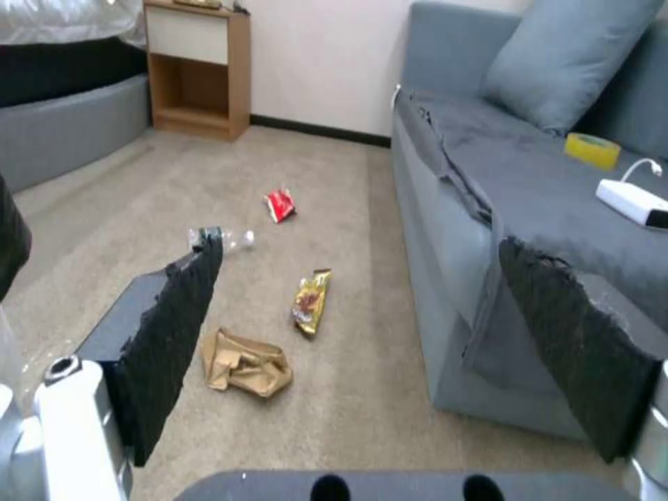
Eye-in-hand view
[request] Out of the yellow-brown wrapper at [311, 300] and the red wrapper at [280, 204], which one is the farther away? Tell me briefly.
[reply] The more distant is the red wrapper.
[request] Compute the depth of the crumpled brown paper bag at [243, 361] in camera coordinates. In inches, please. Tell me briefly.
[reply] Depth: 25.4 in.
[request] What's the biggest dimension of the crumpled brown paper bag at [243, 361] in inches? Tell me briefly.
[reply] Approximately 7.0 in.
